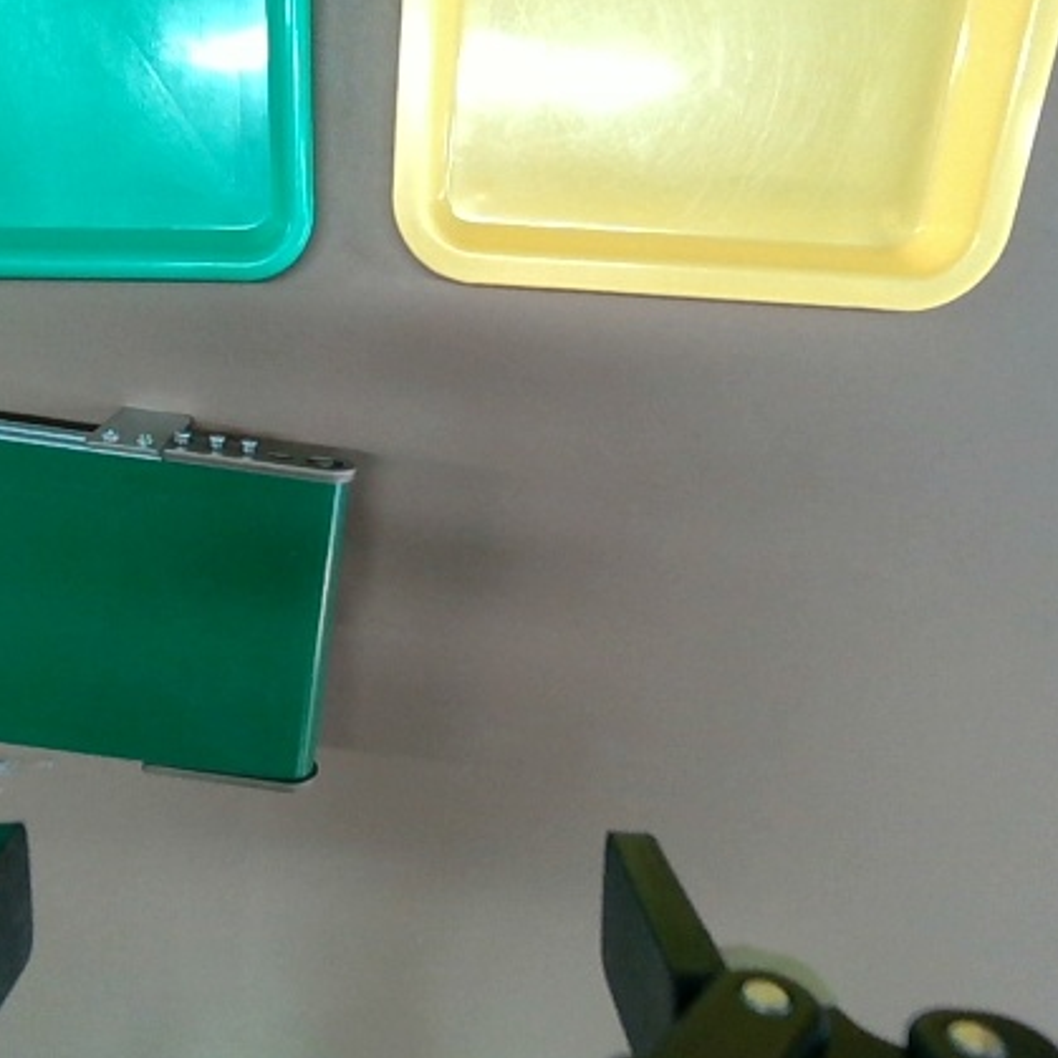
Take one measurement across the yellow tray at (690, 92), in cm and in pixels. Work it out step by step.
True span ≈ 26.6 cm
Opposite edges: (400, 99), (1041, 99)
Apparent span = 1041 − 400 = 641 px
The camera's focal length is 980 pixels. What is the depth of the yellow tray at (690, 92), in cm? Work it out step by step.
Depth = focal length × true span / apparent span = 980 × 26.6 / 641 = 40.7 cm
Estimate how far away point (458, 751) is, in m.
0.536
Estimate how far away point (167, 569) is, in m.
0.433
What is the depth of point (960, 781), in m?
0.532
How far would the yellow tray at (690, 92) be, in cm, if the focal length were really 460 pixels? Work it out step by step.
Depth = focal length × true span / apparent span = 460 × 26.6 / 641 = 19.1 cm
